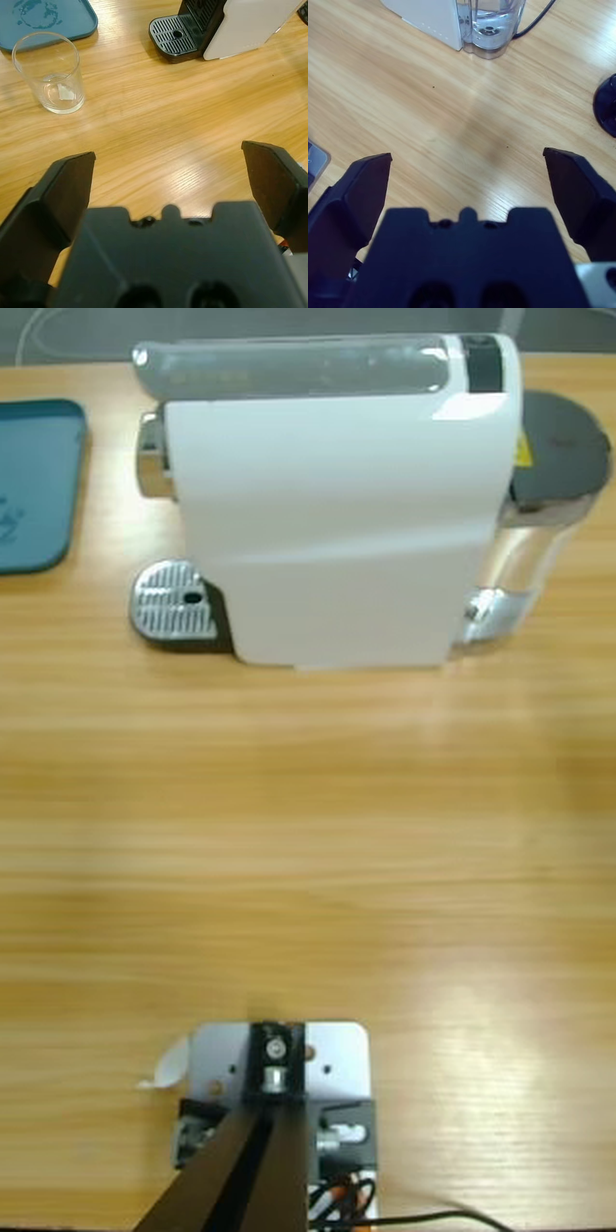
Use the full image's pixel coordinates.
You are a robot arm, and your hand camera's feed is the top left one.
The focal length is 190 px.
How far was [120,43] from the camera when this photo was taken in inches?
14.48

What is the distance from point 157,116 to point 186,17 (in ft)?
0.644

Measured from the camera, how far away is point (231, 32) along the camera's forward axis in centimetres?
34.4

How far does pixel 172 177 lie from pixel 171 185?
0.044 ft

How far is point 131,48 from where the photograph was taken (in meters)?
0.371

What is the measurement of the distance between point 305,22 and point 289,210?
2.335ft

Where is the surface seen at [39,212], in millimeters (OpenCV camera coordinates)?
(-44, 22, 74)

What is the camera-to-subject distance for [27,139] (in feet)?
0.942

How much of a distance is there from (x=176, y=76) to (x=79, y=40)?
0.180 metres

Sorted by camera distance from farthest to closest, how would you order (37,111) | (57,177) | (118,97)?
(118,97), (37,111), (57,177)

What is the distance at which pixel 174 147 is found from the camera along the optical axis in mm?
335

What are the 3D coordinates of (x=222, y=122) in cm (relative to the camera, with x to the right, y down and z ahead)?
(13.4, -6.2, 37.2)

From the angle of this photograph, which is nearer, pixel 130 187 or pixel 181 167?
pixel 130 187

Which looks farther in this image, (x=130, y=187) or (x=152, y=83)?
(x=152, y=83)

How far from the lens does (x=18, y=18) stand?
1.097ft

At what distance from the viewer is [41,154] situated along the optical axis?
28.5 centimetres

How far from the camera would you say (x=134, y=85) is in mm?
351

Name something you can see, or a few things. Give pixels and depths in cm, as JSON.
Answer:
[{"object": "drip tray", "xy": [176, 35], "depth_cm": 37.1}]
